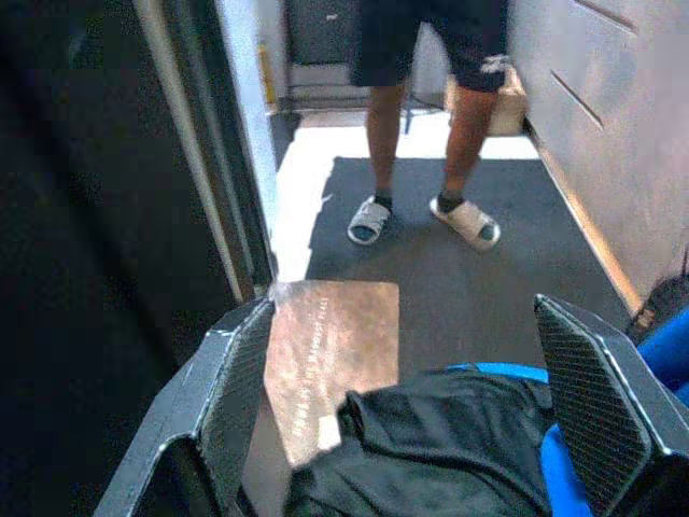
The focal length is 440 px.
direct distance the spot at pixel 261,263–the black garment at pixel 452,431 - 90.8 cm
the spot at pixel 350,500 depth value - 29.2 cm
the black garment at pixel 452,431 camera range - 30.7 cm
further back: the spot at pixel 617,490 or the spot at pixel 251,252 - The spot at pixel 251,252
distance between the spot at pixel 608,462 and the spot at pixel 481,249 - 124.3 cm
